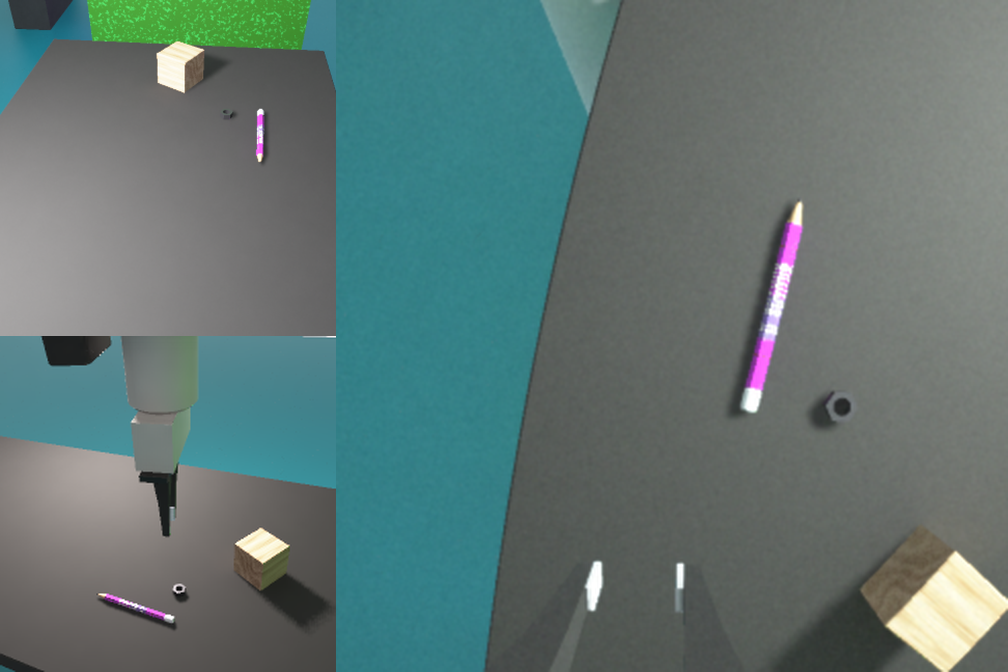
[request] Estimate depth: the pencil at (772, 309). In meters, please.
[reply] 0.339 metres
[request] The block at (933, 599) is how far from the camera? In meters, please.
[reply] 0.294 metres
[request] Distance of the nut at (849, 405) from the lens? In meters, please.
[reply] 0.341 metres
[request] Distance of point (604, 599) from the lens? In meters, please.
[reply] 0.349 metres
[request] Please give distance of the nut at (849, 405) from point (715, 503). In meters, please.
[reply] 0.093 metres
